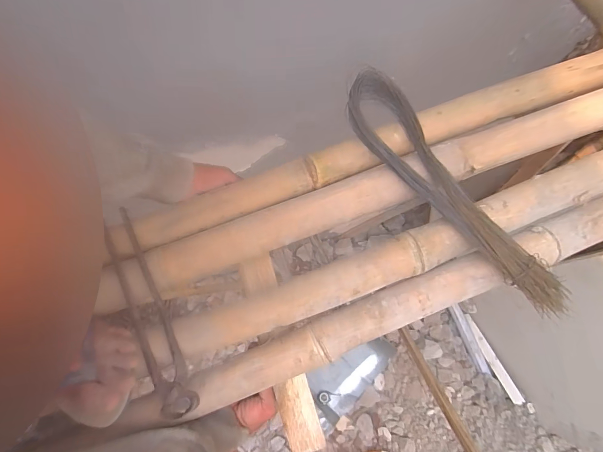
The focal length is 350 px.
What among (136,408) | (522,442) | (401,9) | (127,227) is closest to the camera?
(136,408)

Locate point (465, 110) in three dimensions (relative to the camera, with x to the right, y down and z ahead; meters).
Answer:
(0.246, -0.173, 0.554)

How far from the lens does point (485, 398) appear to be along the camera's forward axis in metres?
2.042

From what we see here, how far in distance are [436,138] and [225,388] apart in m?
0.481

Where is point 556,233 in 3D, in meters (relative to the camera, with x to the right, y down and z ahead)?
(0.355, 0.012, 0.512)

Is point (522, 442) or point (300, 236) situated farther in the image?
point (522, 442)

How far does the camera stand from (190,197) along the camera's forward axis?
53.4cm

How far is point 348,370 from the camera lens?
212.7cm

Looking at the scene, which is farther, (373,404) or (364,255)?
(373,404)

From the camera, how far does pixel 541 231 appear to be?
51.2 centimetres

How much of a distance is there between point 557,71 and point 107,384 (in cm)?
76.9

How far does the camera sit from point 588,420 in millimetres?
1633

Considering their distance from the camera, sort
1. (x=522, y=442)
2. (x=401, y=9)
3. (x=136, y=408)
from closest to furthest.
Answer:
(x=136, y=408)
(x=401, y=9)
(x=522, y=442)

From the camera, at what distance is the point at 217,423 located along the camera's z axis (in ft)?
1.556

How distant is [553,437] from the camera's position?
6.175 ft

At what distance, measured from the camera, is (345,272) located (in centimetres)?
48.5

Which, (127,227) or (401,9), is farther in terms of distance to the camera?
(401,9)

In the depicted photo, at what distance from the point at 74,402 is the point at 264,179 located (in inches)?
15.12

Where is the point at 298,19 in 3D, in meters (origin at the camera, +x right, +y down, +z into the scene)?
(-0.010, -0.534, 0.938)

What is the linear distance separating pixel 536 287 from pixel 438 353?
1.911m

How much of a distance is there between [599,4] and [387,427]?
6.840 ft

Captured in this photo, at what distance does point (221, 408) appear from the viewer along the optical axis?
1.582 ft

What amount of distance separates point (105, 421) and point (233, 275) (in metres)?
0.246
